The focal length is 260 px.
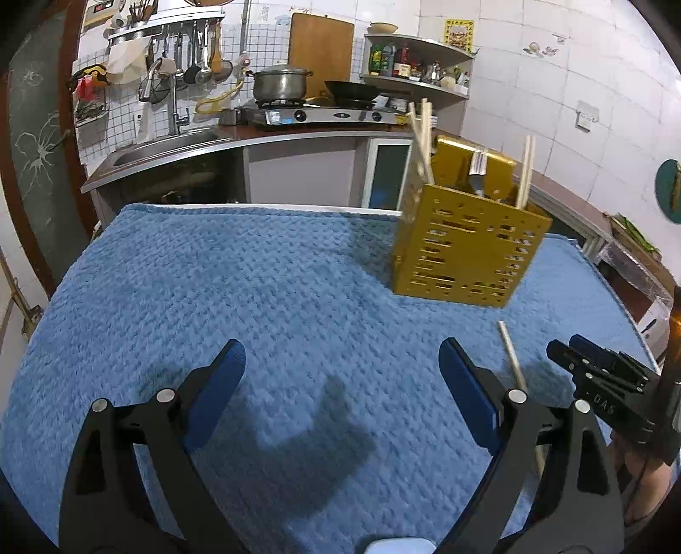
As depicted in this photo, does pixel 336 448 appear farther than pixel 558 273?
No

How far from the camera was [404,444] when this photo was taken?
16.2cm

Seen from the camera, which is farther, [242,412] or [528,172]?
[528,172]

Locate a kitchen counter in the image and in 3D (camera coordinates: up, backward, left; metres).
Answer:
(238, 140), at (0.455, -0.786, 0.352)

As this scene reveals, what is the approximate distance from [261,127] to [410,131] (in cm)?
77.4

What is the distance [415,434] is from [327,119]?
3.752ft

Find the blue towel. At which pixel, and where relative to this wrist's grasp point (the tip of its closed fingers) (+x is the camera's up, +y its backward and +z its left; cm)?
(255,298), offset (0.8, -13.0, 8.7)

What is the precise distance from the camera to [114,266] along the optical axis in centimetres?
26.1

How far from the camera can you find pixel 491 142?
4.513ft

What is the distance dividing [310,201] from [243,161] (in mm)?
427

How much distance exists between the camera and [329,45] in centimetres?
115.2

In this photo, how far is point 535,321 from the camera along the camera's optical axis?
27.1cm

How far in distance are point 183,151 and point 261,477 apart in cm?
90.9

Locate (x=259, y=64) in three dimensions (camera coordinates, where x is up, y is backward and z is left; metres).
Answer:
(1.120, -1.043, 0.436)

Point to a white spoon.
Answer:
[396,545]

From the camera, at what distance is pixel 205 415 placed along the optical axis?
0.233 feet

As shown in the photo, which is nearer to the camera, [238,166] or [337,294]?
[337,294]

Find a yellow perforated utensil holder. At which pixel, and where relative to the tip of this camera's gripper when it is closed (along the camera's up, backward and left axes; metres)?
(466, 251), offset (0.055, -0.113, -0.128)

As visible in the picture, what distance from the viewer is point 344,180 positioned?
4.154ft

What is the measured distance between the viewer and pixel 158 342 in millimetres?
199

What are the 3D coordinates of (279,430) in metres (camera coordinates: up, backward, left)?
(-0.116, -0.164, 0.044)
